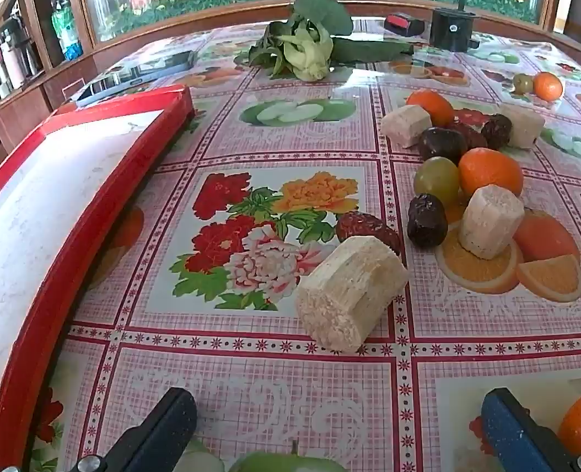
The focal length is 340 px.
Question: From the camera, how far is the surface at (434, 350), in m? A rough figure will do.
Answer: 0.11

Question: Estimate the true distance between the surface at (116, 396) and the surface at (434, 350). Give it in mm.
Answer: 128

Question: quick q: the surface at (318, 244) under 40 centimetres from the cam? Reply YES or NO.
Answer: YES

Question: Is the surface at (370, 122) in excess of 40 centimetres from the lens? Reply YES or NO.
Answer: NO

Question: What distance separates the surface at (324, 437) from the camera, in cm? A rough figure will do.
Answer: 10

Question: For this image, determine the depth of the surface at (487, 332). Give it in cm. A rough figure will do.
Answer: 11

